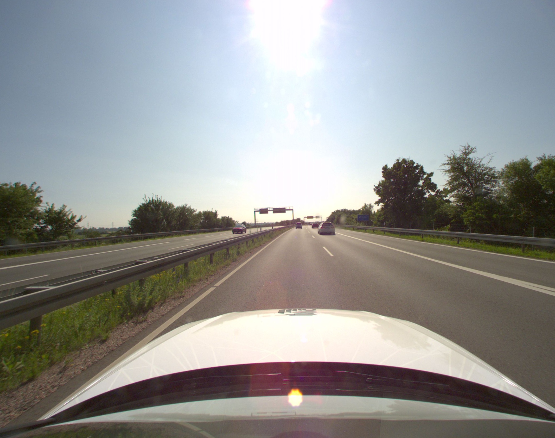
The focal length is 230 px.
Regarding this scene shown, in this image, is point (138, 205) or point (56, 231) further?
point (138, 205)

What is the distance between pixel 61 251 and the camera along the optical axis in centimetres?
1878

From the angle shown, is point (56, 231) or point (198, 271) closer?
point (198, 271)

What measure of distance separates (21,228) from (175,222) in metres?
19.6

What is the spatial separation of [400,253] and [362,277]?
532cm

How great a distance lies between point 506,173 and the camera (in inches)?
512

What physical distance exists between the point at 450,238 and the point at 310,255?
13.0 meters

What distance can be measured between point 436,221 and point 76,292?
24269 millimetres

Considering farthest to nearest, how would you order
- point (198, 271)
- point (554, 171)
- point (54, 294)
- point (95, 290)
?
point (554, 171) > point (198, 271) > point (95, 290) > point (54, 294)

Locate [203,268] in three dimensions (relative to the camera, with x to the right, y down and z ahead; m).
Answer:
(-2.44, 1.64, 7.99)

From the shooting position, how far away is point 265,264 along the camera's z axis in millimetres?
8536

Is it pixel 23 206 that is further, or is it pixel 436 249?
pixel 23 206

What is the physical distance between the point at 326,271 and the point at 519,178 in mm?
13429

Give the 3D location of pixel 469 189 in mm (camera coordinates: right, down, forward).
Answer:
(14454, -2203, 16535)

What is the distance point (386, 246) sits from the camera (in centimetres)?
1335

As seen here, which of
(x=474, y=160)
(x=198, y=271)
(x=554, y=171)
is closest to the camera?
(x=198, y=271)

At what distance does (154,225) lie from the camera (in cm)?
3659

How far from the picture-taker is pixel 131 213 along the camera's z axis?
36802 mm

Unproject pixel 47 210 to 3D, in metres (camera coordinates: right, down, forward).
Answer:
(-21.32, -0.75, 23.35)

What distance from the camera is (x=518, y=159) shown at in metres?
12.1

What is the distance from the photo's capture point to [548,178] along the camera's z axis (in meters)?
10.1

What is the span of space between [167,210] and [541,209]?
4324 cm

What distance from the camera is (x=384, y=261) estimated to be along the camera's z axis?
8435mm
